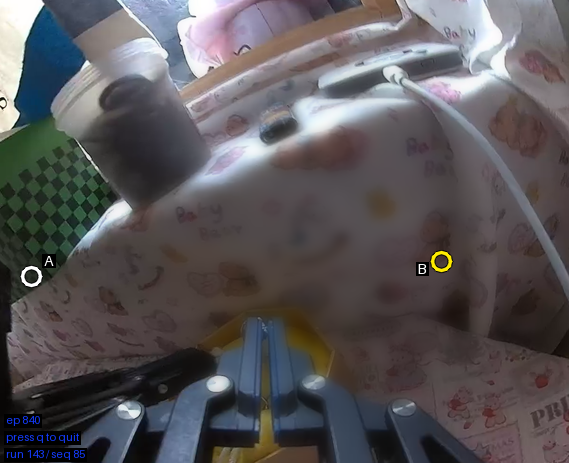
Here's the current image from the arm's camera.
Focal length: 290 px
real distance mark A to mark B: 0.334 metres
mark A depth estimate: 0.190 metres
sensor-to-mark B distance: 0.167 metres
